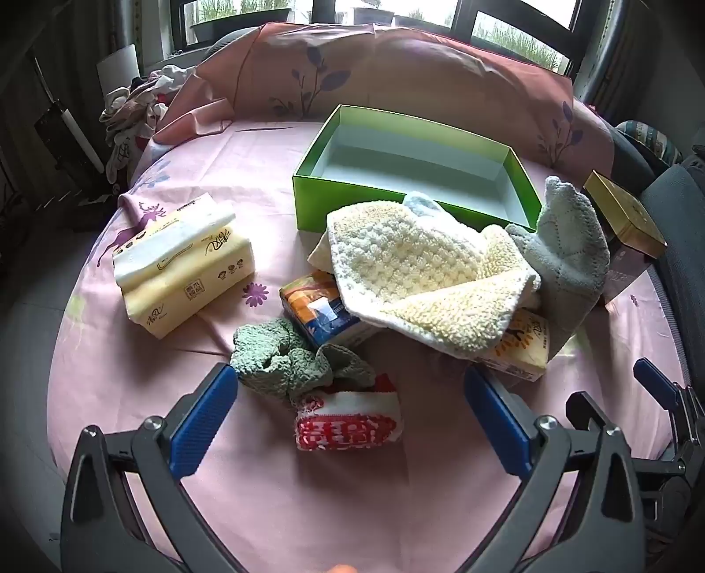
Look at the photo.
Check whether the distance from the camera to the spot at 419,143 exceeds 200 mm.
yes
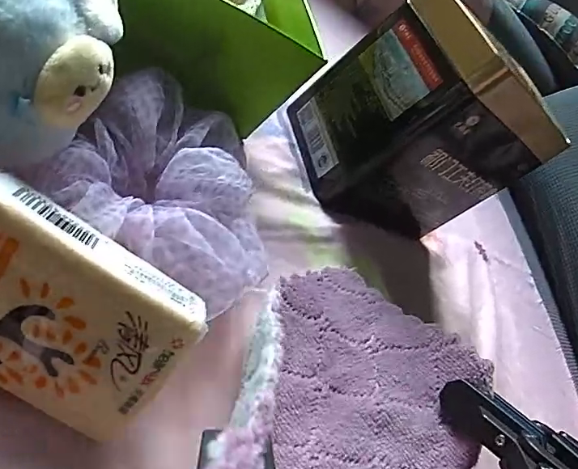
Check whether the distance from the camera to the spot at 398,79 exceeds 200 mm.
yes
